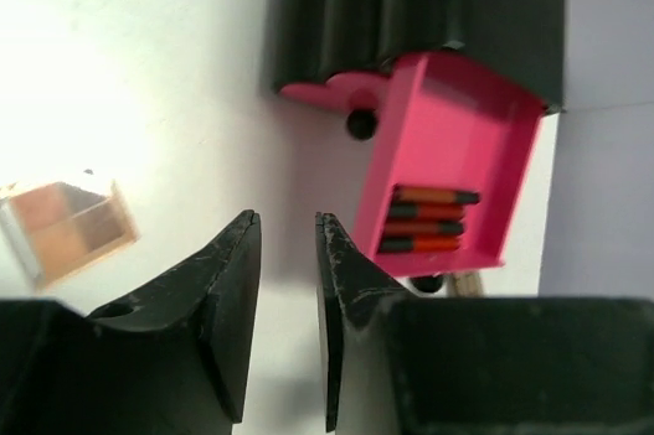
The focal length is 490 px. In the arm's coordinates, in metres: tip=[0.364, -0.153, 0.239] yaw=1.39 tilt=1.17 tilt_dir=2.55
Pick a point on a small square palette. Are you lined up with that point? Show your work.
Small square palette: pixel (63, 224)
Where the gripper would land if lowered vertically: (61, 222)
Error right in the image ≈ 0.001 m
Error up in the image ≈ -0.002 m
Image right, in the arm's axes = (cos(yaw), sin(yaw)) = (cos(1.39), sin(1.39)) = (0.180, 0.984)
Image up, in the arm's axes = (-sin(yaw), cos(yaw)) = (-0.984, 0.180)
Move = error right × image right + error up × image up = 0.001 × (0.180, 0.984) + (-0.002) × (-0.984, 0.180) = (0.002, 0.001) m
Goal = tip + move = (0.364, -0.153) + (0.002, 0.001) = (0.366, -0.152) m
Length of the move = √(0.002² + 0.001²) = 0.002 m
Lined up (within 0.02 m)? 0.002 < 0.02, so yes
